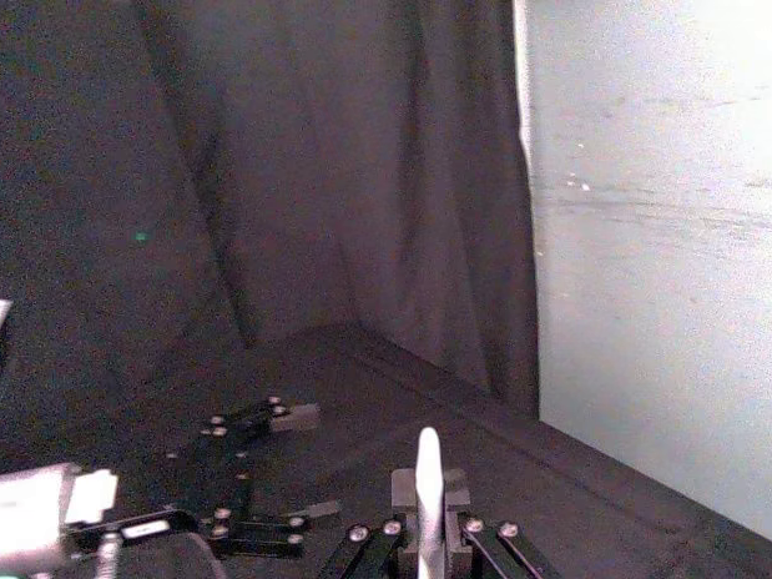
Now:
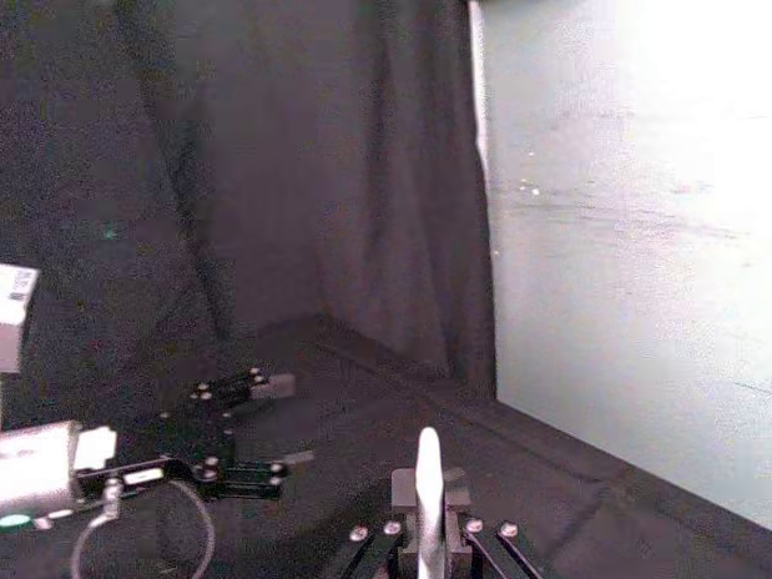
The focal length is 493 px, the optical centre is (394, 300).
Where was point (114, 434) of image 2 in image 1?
[114, 480]
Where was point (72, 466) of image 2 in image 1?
[64, 519]
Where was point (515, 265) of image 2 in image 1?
[562, 267]
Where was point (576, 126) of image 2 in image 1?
[634, 114]
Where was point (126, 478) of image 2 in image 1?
[126, 532]
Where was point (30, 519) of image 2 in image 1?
[19, 578]
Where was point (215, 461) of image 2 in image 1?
[226, 513]
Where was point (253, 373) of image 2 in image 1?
[273, 403]
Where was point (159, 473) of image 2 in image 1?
[163, 525]
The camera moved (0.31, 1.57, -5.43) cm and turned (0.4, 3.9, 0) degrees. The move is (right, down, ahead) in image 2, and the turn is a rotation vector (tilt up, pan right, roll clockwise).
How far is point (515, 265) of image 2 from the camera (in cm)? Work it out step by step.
Same point in image 1: (562, 267)
Lens distortion: small
With the camera's turn undone = (562, 267) rotated by (-0.4, -3.9, 0) degrees = (525, 271)
Parallax in x = 525 - 515 = 10 px
Pixels from centre = 525 - 394 = 131 px
Depth = (focal length * move right - pixels from centre * move ahead) / parallax = (493 * 0.31 - 131 * (-5.43)) / 10 = (152.83 - (-711.33)) / 10 = 864.16 / 10 = 86.4 cm
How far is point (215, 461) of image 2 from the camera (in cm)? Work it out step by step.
Same point in image 1: (226, 513)
Lens distortion: small
With the camera's turn undone = (226, 513) rotated by (-0.4, -3.9, 0) degrees = (187, 523)
Parallax in y = 523 - 461 = 62 px
Pixels from centre = 523 - 300 = 223 px
Depth = (focal length * move down - pixels from centre * move ahead) / parallax = (493 * 1.57 - 223 * (-5.43)) / 62 = (774.01 - (-1210.89)) / 62 = 1984.9 / 62 = 32.0 cm
